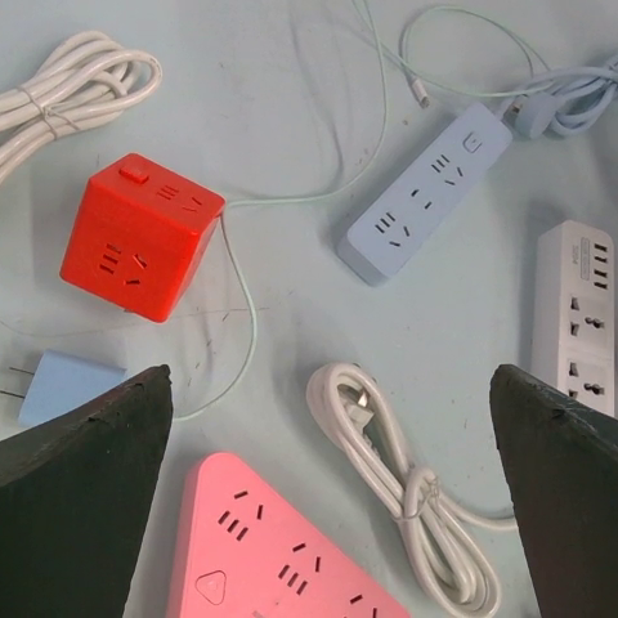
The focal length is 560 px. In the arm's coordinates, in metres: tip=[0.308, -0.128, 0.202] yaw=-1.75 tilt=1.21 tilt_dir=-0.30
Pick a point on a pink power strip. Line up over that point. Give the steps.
Pink power strip: at (258, 565)
Going straight down, the gripper lands at: (232, 443)
Gap right in the image: about 0.011 m
Gap up in the image: about -0.063 m
Image right, in the arm's axes = (cos(yaw), sin(yaw)) = (cos(-1.75), sin(-1.75)) = (-0.178, -0.984)
Image up, in the arm's axes = (-sin(yaw), cos(yaw)) = (0.984, -0.178)
Move = gap right * image right + gap up * image up = 0.011 * (-0.178, -0.984) + (-0.063) * (0.984, -0.178) = (-0.064, 0.000) m
Goal = tip + move = (0.308, -0.128) + (-0.064, 0.000) = (0.244, -0.128) m
Length of the move = sqrt((-0.064)^2 + 0.000^2) = 0.064 m
Already lined up (within 0.02 m)? 0.064 >= 0.02, so no
